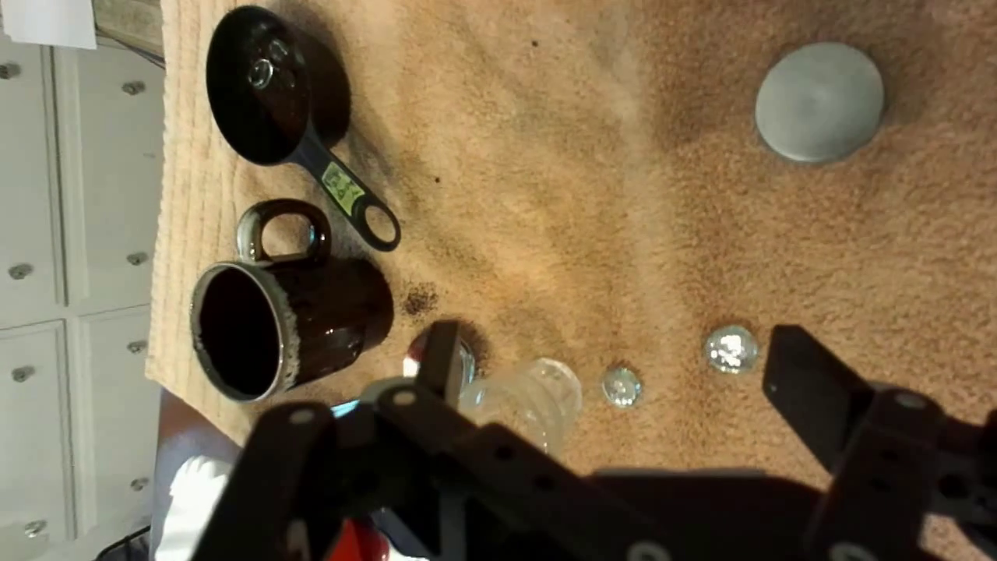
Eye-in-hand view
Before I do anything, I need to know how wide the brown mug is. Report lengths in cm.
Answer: 9.3
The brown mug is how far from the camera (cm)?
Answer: 28.3
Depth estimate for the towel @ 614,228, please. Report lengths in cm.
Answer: 26.9
